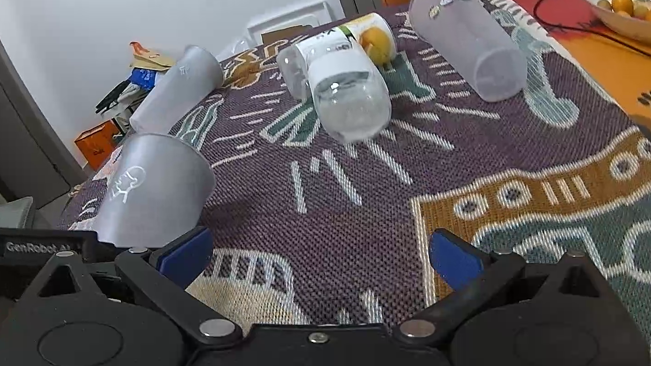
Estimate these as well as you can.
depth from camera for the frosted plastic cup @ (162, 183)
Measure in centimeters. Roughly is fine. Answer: It's roughly 22 cm from the lens.
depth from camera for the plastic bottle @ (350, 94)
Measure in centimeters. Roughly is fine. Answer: It's roughly 27 cm from the lens.
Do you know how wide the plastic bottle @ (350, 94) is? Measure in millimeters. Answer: I'd estimate 60 mm.
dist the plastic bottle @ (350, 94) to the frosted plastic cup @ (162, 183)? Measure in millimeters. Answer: ~157 mm
